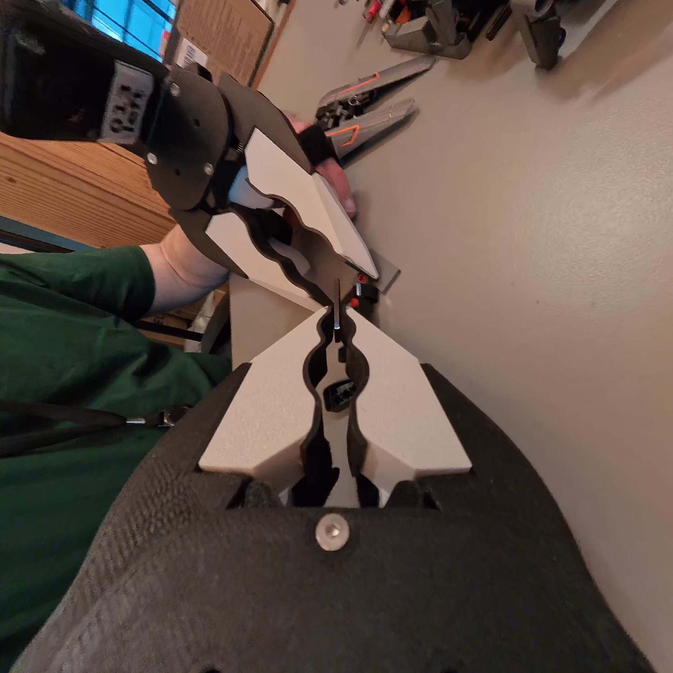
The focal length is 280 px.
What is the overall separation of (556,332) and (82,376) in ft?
1.203

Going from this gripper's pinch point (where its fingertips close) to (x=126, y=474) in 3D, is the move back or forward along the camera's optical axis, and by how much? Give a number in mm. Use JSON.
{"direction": "forward", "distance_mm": 95}

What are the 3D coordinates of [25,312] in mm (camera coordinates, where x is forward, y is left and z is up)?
(273, 301, 23)

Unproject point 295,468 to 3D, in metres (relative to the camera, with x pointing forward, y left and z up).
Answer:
(0.070, 0.010, -0.033)

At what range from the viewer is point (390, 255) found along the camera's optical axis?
0.555ft

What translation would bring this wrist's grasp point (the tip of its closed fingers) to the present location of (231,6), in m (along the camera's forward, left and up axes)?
(0.348, 0.187, 0.570)

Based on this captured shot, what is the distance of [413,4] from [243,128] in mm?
157

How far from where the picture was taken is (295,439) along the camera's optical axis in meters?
0.069

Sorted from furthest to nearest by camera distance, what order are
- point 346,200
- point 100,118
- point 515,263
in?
point 346,200
point 100,118
point 515,263

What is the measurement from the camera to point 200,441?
69 mm

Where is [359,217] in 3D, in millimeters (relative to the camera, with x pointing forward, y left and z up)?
(202, -17, 85)

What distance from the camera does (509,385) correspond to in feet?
0.348

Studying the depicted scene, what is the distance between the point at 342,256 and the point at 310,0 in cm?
50.8

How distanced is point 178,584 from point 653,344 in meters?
0.126

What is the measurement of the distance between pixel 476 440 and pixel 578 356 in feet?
0.177

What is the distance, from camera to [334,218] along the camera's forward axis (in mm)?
156

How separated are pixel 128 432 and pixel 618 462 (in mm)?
338

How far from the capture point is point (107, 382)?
0.289 meters

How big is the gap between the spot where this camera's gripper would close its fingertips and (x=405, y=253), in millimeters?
51

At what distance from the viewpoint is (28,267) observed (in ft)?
1.030

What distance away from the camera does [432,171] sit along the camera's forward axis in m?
0.160

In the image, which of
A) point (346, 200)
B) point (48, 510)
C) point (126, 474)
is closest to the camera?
point (346, 200)

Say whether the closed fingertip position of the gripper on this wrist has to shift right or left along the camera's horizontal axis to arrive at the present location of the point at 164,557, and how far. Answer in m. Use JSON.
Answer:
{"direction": "left", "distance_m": 0.029}

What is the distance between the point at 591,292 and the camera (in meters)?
0.094

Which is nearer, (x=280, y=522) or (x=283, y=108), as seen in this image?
(x=280, y=522)

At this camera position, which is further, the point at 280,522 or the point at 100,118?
the point at 100,118

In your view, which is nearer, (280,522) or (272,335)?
(280,522)
